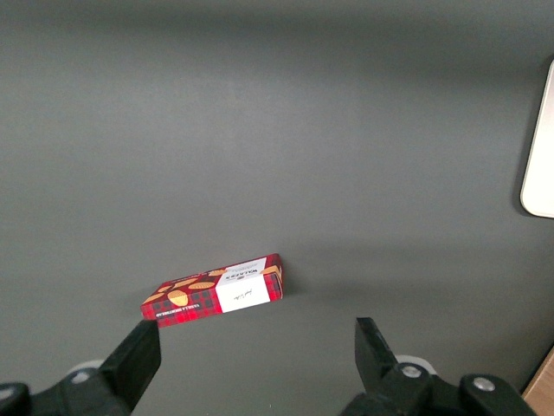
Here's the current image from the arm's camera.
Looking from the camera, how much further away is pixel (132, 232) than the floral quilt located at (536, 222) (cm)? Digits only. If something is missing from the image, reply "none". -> none
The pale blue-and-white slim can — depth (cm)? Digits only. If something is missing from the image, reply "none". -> none
